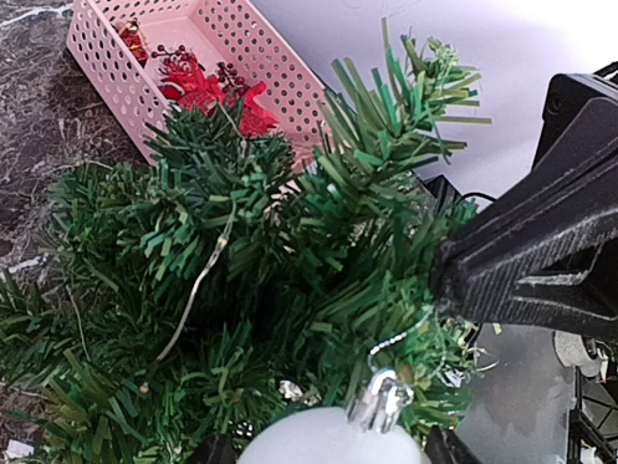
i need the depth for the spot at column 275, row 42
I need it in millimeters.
Around 474 mm
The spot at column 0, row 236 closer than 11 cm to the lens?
No
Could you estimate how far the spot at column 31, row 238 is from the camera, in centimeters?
Around 28.9 cm
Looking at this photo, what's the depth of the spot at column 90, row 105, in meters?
Around 0.370 m
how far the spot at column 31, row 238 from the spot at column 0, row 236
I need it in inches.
Around 1.0 in
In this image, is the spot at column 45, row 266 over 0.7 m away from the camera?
No
